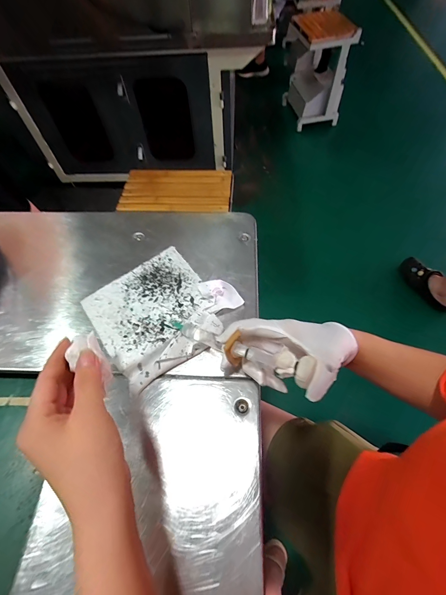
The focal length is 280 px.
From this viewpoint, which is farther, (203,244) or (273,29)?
(273,29)

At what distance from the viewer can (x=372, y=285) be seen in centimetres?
137.0

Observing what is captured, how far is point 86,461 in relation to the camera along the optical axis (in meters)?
0.21

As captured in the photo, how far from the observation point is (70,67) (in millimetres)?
1130

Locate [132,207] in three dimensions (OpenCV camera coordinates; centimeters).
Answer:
(-29.2, -28.9, 91.4)

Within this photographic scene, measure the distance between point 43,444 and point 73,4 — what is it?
1405 millimetres

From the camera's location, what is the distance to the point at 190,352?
14.31 inches

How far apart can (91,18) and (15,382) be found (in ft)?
4.15

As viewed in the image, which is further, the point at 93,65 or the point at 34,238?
the point at 93,65

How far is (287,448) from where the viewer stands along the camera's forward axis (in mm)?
495

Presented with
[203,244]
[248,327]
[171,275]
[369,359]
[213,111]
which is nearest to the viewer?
[248,327]

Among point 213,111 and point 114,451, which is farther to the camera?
point 213,111

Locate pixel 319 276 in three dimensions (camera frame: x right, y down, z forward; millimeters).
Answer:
(511, -113, 1510)

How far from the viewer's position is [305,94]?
185.7 cm

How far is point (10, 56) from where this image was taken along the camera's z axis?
1.12 meters

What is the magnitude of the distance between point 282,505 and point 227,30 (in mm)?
1434

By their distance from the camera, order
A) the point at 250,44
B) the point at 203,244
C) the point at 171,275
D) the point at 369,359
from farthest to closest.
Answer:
the point at 250,44, the point at 203,244, the point at 171,275, the point at 369,359

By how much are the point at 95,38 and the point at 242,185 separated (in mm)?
1009

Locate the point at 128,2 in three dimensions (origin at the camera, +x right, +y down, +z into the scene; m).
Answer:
(-0.407, -1.274, 1.227)

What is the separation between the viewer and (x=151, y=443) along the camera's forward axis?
1.084 feet

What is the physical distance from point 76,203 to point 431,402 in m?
1.93

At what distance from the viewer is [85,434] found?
0.22m

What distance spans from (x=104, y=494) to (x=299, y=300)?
1.40 meters
